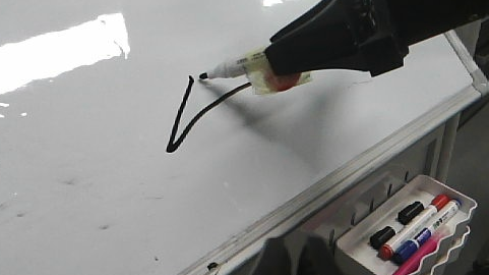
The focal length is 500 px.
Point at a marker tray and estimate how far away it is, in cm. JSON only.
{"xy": [367, 271], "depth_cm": 53.7}
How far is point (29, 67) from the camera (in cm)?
31.4
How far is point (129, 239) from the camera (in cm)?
30.8
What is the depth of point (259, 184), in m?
0.376
